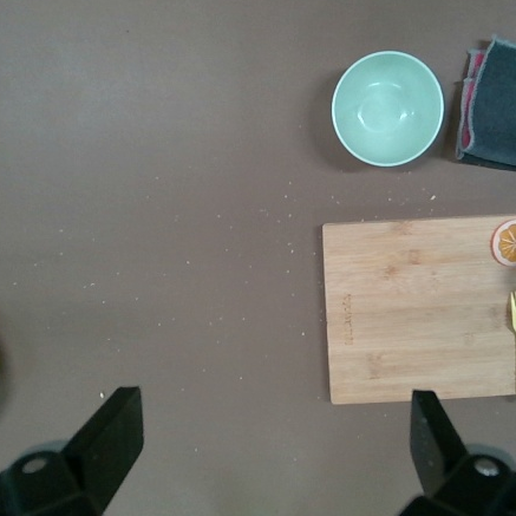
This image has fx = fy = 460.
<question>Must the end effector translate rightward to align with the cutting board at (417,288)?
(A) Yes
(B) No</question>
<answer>A</answer>
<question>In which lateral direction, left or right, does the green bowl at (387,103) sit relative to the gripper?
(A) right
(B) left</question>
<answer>A</answer>
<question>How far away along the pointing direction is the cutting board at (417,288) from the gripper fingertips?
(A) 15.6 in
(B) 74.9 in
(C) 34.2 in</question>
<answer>A</answer>
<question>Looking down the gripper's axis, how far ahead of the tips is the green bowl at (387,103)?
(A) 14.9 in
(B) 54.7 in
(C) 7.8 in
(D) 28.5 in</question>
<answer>A</answer>
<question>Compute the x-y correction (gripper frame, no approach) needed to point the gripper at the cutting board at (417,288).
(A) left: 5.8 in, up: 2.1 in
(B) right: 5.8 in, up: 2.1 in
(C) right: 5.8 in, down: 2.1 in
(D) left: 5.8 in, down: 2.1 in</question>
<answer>C</answer>
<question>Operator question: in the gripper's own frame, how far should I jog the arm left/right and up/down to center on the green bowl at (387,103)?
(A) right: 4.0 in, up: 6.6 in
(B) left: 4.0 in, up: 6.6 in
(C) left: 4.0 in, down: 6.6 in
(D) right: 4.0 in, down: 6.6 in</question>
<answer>A</answer>
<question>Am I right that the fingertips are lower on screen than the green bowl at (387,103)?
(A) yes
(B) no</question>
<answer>A</answer>
